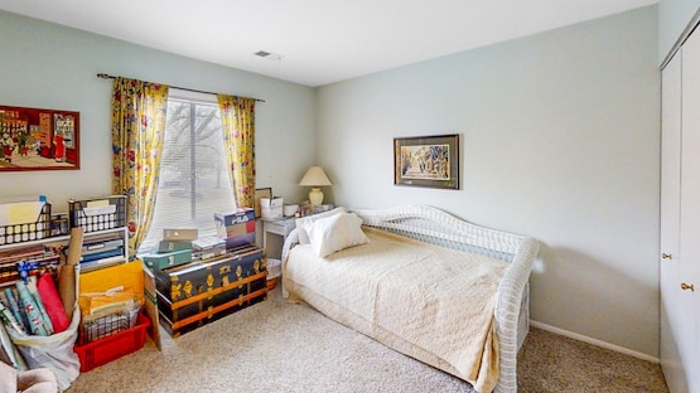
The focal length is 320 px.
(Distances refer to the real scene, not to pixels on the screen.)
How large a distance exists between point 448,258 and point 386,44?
6.61ft

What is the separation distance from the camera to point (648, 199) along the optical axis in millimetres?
2201

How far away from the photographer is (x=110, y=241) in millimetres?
2548

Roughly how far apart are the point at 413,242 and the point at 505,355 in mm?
1631

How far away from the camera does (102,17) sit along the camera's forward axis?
2.21 m

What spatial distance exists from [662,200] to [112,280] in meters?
4.04

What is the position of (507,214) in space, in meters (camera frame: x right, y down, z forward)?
(1.41, 0.16, 2.84)

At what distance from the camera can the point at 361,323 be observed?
8.61 ft

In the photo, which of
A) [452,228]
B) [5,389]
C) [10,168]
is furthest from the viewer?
[452,228]

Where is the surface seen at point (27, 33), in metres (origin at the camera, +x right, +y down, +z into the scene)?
(-2.33, -1.18, 2.22)

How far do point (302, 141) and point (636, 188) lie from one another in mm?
3414

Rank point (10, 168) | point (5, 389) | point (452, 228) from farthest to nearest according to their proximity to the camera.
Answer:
point (452, 228) > point (10, 168) > point (5, 389)

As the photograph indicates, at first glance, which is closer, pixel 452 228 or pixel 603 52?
pixel 603 52

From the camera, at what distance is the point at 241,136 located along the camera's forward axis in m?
3.52

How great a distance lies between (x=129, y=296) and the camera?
2.52 metres

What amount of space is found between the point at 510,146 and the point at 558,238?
85 cm

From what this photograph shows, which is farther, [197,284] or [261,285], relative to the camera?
[261,285]

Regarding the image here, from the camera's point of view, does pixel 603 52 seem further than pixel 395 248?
No

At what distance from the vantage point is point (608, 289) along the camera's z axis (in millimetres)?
2409

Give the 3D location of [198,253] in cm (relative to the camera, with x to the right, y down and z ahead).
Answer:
(-141, 53, 295)

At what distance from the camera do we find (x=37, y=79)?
228cm

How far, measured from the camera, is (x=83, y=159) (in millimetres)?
2527

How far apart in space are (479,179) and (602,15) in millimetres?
1486
